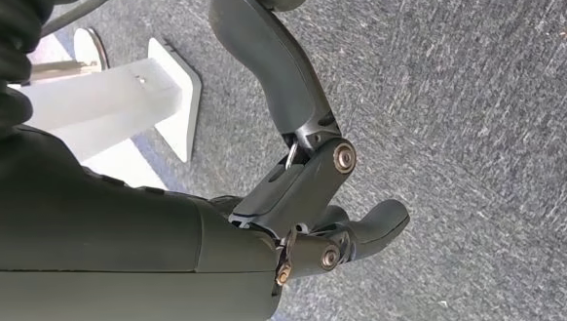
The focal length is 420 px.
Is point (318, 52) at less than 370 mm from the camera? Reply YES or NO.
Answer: NO
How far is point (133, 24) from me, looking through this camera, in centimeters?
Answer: Close to 147.7 cm.
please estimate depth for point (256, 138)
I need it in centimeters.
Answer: Looks like 110.7 cm.
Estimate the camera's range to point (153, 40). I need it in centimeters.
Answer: Maybe 133.2 cm.
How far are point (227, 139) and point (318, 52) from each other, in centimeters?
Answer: Around 46.9 cm, point to point.
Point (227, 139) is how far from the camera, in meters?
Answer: Looks like 1.212 m.
